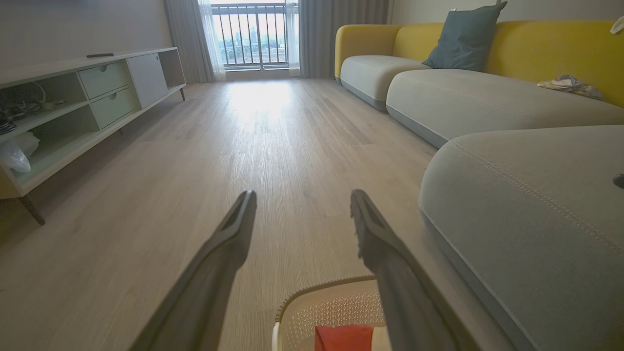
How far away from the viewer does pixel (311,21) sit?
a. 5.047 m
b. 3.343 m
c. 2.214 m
b.
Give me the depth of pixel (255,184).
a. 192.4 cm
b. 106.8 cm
b.
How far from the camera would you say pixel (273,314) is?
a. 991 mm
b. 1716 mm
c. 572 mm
c.
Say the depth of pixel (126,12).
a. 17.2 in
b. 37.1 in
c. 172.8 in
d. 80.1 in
d.
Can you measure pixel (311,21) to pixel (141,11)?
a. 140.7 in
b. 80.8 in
b.
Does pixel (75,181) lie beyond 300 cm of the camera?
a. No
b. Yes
a.
